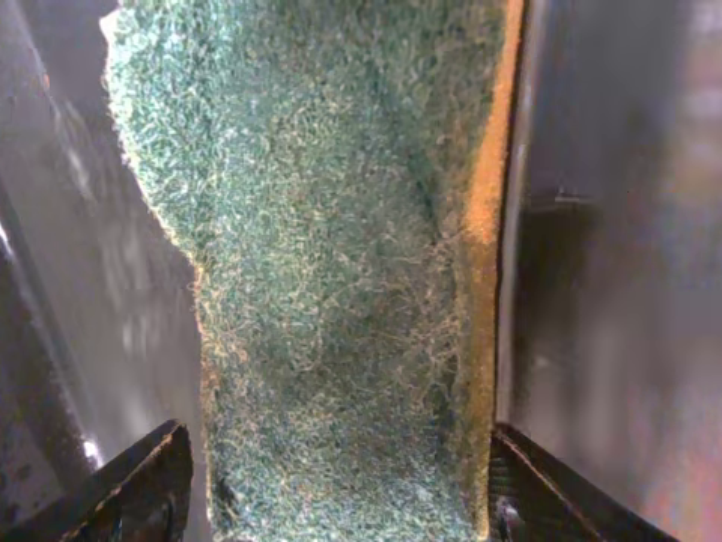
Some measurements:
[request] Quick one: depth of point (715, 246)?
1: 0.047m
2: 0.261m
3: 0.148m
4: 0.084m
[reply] 4
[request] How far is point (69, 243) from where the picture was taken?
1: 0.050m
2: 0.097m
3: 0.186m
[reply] 2
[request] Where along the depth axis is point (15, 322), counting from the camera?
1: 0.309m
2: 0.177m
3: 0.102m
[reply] 3
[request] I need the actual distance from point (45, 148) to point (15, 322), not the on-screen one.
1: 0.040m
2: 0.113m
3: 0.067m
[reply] 1
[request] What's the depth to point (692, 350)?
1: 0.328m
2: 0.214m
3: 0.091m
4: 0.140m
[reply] 3
